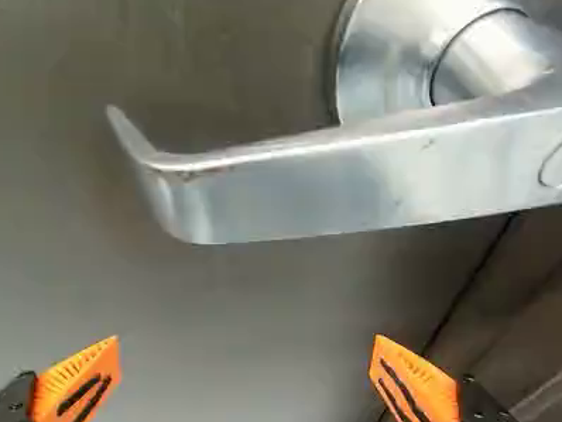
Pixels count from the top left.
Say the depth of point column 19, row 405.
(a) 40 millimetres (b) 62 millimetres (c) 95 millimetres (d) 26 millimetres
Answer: c
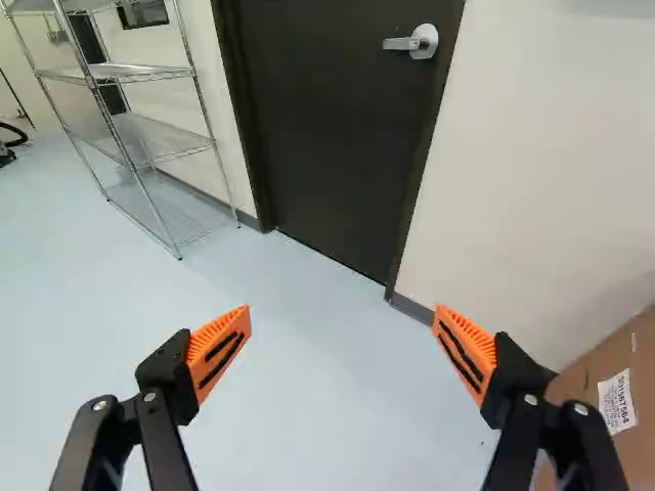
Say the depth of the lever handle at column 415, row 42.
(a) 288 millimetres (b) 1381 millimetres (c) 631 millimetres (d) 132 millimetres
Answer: c
